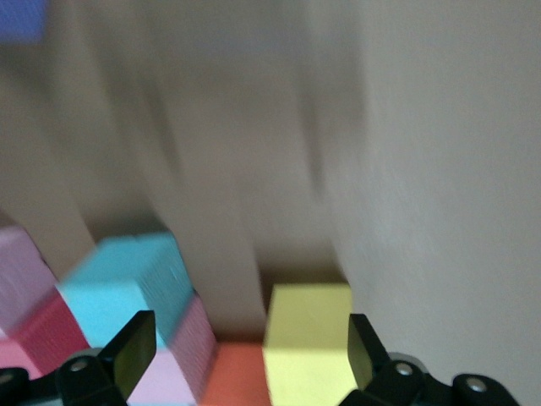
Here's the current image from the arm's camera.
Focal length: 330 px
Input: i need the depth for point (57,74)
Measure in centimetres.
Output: Roughly 21.2 centimetres.
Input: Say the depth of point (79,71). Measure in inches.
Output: Roughly 8.3 inches.
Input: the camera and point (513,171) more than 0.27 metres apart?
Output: No.
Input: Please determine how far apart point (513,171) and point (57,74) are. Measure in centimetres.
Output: Roughly 29.7 centimetres.
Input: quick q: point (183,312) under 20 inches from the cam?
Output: Yes.
